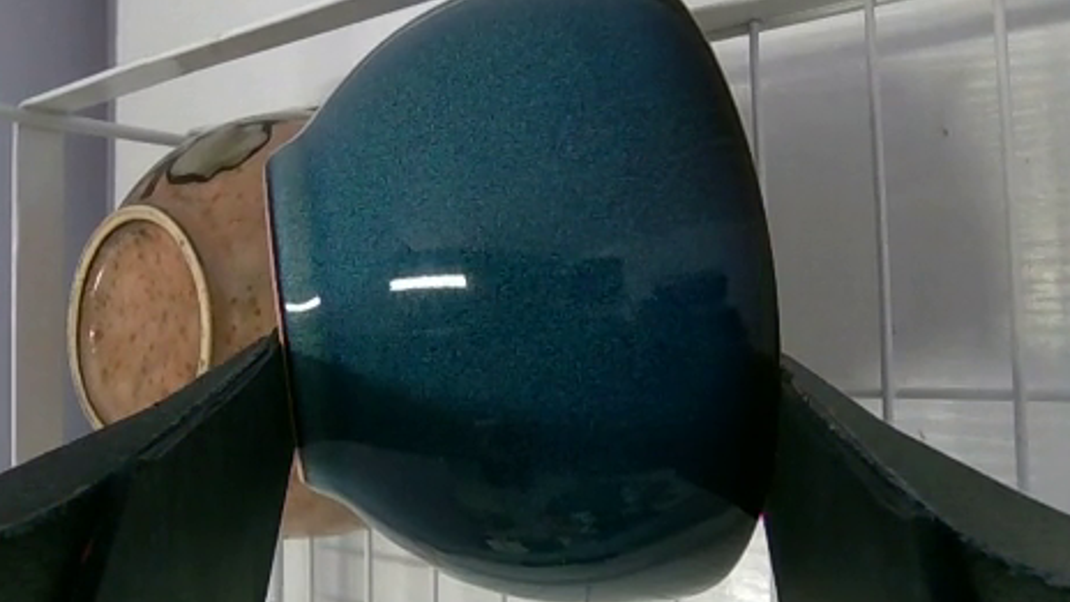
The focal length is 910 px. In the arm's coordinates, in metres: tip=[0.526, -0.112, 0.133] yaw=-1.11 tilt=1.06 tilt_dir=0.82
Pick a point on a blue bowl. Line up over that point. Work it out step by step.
Blue bowl: pixel (520, 236)
Where the gripper would land: (534, 366)
Offset right in the image ≈ 0.014 m
Offset up in the image ≈ 0.019 m
Image right, in the arm's axes = (cos(yaw), sin(yaw)) = (cos(-1.11), sin(-1.11)) = (0.445, -0.896)
Image up, in the arm's axes = (-sin(yaw), cos(yaw)) = (0.896, 0.445)
Move = offset right × image right + offset up × image up = 0.014 × (0.445, -0.896) + 0.019 × (0.896, 0.445) = (0.023, -0.004) m
Target = tip + move = (0.526, -0.112) + (0.023, -0.004) = (0.549, -0.116) m
Distance to move = √(0.023² + (-0.004)²) = 0.023 m
Lined up to begin with (within 0.02 m)? 0.023 ≥ 0.02, so no
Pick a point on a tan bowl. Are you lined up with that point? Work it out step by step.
Tan bowl: pixel (171, 287)
Where the gripper would land: (534, 366)
Offset right in the image ≈ -0.123 m
Offset up in the image ≈ 0.015 m
Image right, in the arm's axes = (cos(yaw), sin(yaw)) = (cos(-1.11), sin(-1.11)) = (0.445, -0.896)
Image up, in the arm's axes = (-sin(yaw), cos(yaw)) = (0.896, 0.445)
Move = offset right × image right + offset up × image up = -0.123 × (0.445, -0.896) + 0.015 × (0.896, 0.445) = (-0.041, 0.117) m
Target = tip + move = (0.526, -0.112) + (-0.041, 0.117) = (0.485, 0.005) m
Distance to move = √((-0.041)² + 0.117²) = 0.124 m
Lined up (within 0.02 m)? 0.124 ≥ 0.02, so no
